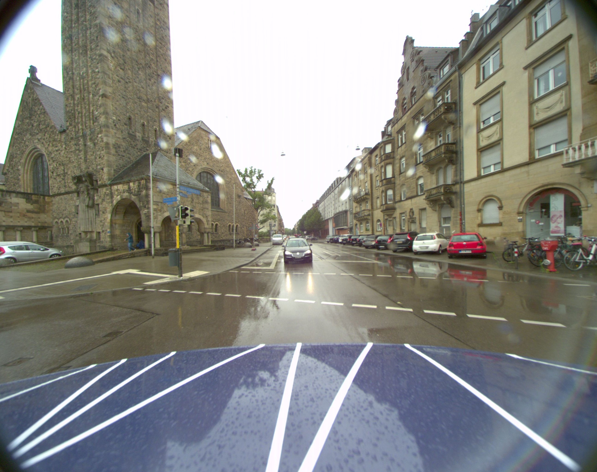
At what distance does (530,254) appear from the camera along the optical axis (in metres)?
8.64

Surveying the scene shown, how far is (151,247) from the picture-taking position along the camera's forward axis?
15.4m

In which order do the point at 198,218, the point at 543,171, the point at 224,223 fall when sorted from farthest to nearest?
the point at 224,223 > the point at 198,218 > the point at 543,171

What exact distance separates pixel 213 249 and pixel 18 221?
19252 millimetres

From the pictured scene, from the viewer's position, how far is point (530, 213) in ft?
44.3

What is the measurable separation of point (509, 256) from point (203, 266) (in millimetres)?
15829

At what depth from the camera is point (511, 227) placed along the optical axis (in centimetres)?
1415

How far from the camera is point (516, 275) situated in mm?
7934

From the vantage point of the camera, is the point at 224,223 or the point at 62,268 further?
the point at 224,223

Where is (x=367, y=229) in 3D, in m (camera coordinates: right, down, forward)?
(12.71, -1.68, 39.29)

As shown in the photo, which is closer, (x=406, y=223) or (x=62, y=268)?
(x=62, y=268)

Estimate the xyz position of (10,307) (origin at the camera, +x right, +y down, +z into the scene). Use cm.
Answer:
(-843, 202, 612)

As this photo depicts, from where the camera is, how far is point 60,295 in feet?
24.0

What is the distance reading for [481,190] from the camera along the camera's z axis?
16287mm

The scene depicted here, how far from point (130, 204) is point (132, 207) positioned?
1.60ft

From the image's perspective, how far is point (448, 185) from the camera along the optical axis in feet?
61.3

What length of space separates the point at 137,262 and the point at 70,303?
29.8 ft

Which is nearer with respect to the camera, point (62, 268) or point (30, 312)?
point (30, 312)

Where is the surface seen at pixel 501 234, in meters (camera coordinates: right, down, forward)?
(14.29, -0.27, 14.87)

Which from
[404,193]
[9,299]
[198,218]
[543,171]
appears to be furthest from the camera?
[404,193]

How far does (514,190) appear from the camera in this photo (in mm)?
13902

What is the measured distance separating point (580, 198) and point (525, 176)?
10.3ft

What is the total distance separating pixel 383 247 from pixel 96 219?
2791 centimetres
